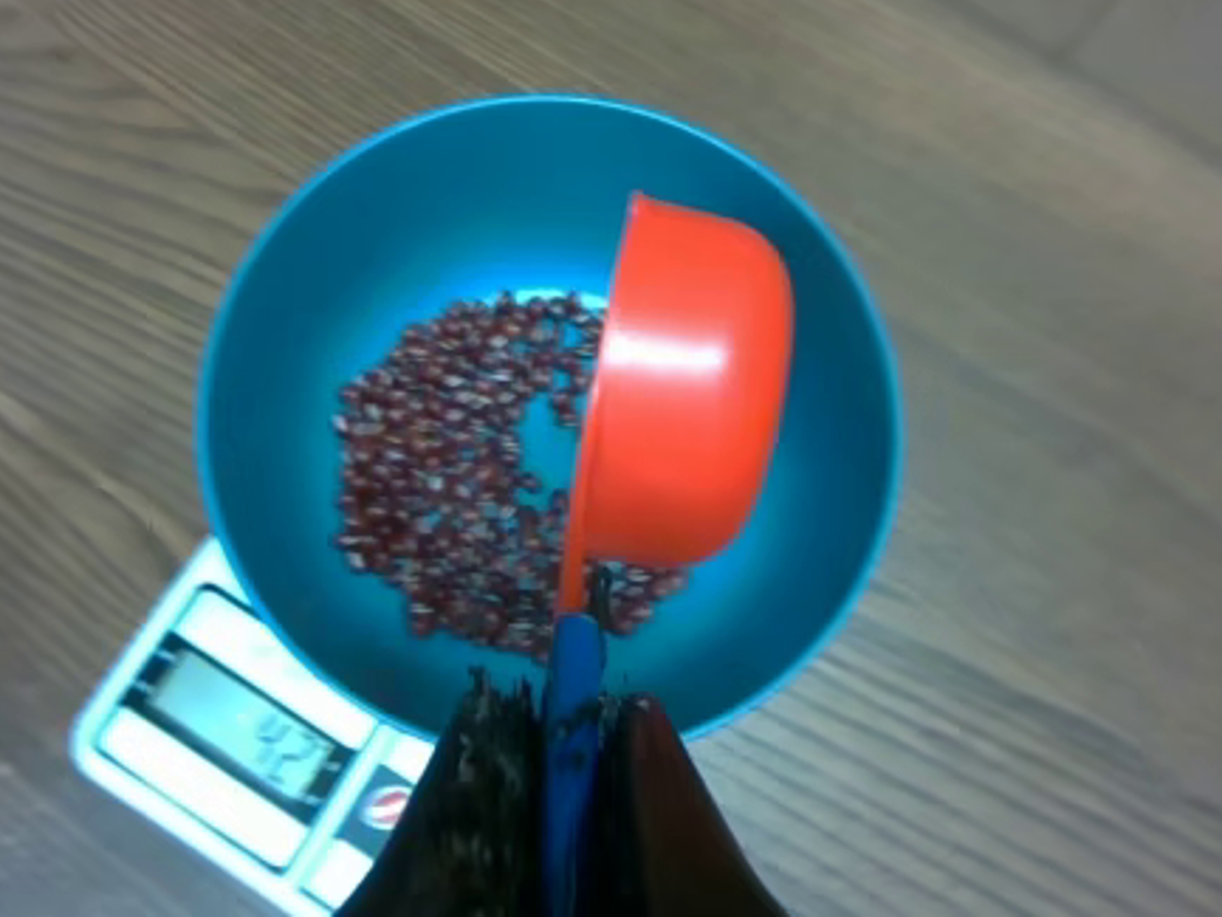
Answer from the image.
If a grasp were aimed at the exact centre of this view, on which side of the gripper would the display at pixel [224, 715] be, left or right?
left

If the camera pans right, will the display drift toward the middle of the frame?
no

